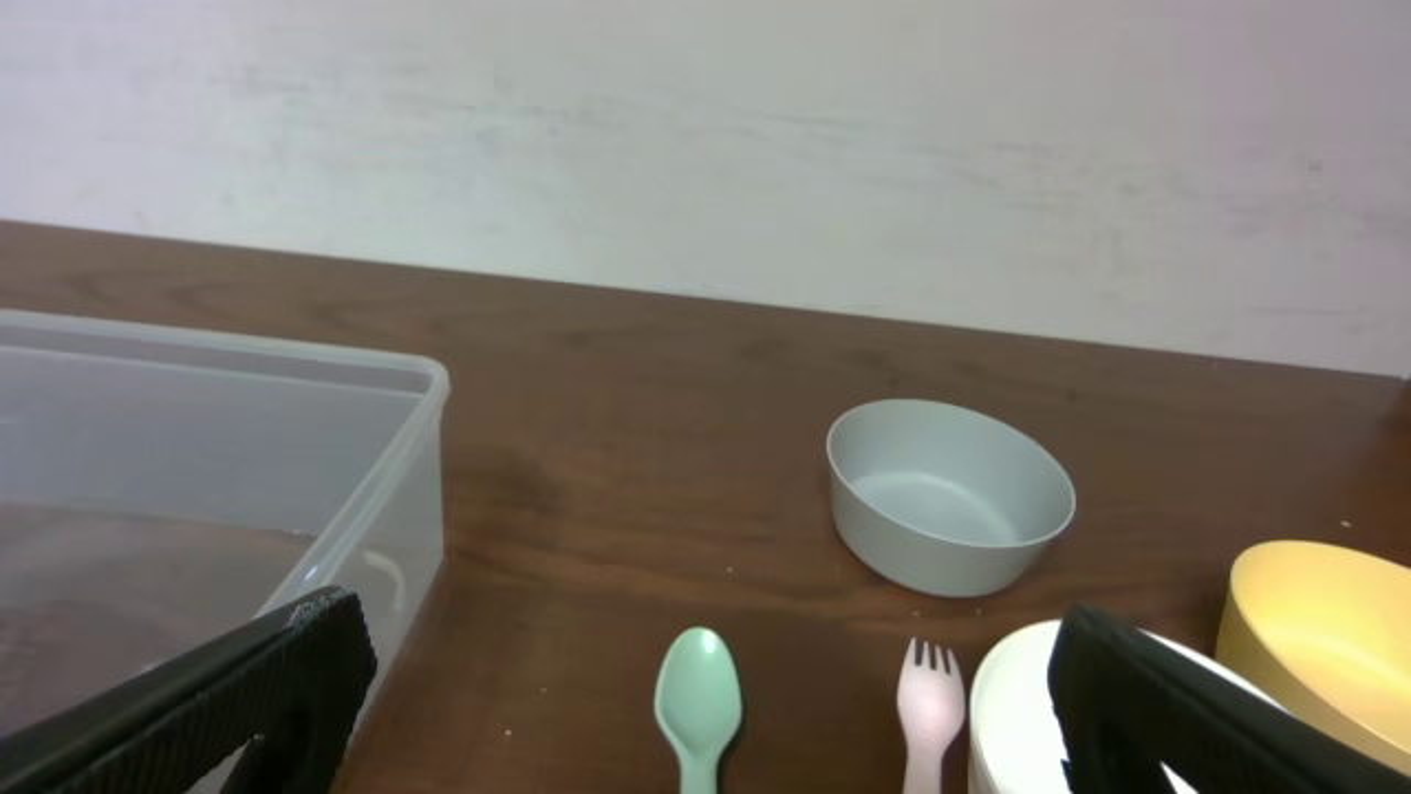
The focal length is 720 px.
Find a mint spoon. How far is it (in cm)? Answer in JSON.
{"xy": [697, 682], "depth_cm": 27.6}
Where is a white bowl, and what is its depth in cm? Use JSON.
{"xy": [953, 492], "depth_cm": 40.4}
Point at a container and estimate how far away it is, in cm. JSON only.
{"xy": [223, 459], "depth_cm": 31.8}
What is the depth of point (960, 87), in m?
0.504
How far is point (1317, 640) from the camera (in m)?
0.324
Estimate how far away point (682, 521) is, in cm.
37.1
